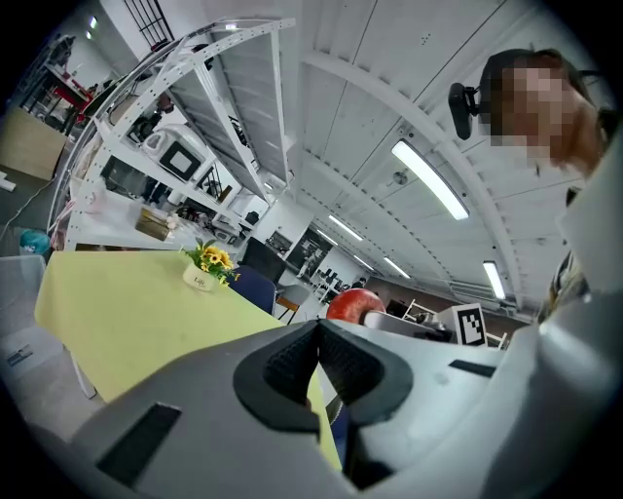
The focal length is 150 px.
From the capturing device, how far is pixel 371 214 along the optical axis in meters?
3.37

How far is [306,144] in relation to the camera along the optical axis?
258.8 cm

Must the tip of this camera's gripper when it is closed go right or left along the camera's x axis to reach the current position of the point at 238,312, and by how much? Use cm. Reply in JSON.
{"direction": "left", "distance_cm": 31.4}

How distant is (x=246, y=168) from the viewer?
1.05 metres

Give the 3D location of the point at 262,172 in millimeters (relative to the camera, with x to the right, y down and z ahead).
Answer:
(-824, -1196, 2127)

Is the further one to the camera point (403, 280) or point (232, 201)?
point (403, 280)

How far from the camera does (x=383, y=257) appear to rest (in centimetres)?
450.3

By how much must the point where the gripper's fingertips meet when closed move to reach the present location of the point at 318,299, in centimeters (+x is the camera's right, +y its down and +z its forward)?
(15.1, 169.4, 469.9)

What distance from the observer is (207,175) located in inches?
127.21

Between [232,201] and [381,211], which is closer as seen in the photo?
[232,201]

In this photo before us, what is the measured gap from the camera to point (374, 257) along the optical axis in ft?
15.20

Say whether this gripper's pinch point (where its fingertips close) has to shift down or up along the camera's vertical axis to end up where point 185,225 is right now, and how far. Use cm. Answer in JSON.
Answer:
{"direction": "up", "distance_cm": 28.8}

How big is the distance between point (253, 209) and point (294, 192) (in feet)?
5.63

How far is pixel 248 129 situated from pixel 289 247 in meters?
4.10

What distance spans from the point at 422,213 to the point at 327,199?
2.59 m

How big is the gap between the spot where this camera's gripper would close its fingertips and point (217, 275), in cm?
53.1

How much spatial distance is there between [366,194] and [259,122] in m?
2.39

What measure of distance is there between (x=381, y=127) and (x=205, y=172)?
4.03 meters

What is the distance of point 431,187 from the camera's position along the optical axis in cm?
130.5

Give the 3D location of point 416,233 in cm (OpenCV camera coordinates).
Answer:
(223.0, -32.0, 284.1)

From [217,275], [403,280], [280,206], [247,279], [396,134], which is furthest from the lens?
[280,206]

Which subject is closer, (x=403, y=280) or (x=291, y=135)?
(x=291, y=135)

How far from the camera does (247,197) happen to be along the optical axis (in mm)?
2146

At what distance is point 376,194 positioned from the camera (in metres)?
2.69

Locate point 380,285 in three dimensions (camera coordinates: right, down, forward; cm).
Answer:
(221.0, 124.3, 461.4)

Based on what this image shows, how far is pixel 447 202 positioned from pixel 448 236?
1.36 m

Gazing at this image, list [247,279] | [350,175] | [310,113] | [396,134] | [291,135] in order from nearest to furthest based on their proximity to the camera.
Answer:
[247,279]
[396,134]
[310,113]
[291,135]
[350,175]
